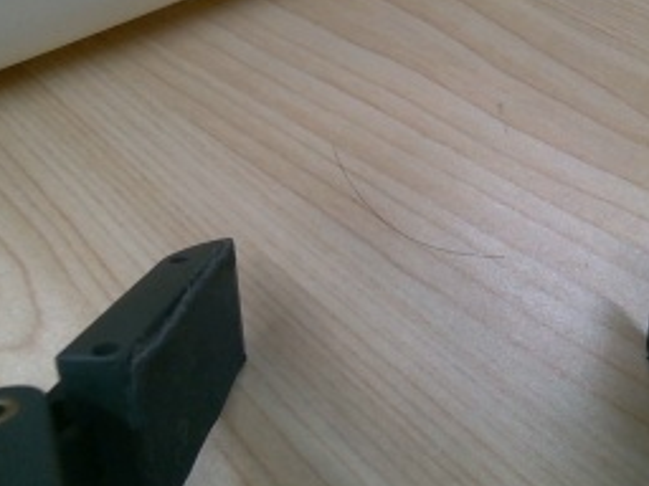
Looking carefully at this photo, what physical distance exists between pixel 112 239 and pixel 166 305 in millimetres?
64

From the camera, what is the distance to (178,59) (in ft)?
0.505

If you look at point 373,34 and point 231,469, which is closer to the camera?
point 231,469

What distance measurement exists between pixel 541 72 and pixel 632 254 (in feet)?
0.180

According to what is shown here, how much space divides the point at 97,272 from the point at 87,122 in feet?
0.141

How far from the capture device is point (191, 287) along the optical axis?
0.080 m

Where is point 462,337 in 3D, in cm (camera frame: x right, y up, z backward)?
(2.8, -1.9, -10.9)

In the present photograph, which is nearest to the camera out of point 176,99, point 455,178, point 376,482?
point 376,482

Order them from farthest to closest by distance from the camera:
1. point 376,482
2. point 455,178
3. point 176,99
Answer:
point 176,99, point 455,178, point 376,482

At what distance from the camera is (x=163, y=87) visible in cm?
15.0

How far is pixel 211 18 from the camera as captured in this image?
0.160 meters

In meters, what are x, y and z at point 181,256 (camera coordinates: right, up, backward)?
(-0.022, -0.002, -0.089)

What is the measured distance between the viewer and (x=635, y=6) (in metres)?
0.144

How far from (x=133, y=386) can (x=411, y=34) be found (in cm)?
12.1

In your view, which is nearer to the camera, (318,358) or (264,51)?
(318,358)

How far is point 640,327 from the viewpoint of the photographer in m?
0.105

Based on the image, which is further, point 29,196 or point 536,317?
point 29,196

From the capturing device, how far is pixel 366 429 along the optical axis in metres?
0.104

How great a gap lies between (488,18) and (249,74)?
68 mm

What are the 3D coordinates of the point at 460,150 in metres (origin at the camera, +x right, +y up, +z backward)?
(0.033, 0.022, -0.130)

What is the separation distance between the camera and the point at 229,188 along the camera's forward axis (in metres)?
0.133

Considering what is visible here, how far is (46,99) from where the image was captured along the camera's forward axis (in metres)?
0.152

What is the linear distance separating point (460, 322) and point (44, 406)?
75 millimetres
